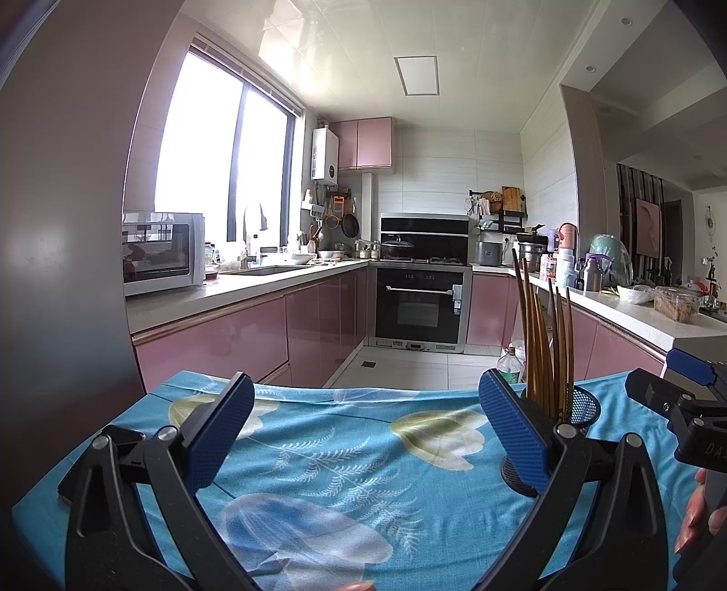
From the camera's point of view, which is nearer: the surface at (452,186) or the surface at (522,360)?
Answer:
surface at (522,360)
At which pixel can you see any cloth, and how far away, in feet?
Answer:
(327,455), 0.9 ft
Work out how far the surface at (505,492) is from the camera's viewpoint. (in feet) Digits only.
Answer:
0.7
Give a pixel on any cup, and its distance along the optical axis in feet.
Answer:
(577,409), 0.7 ft
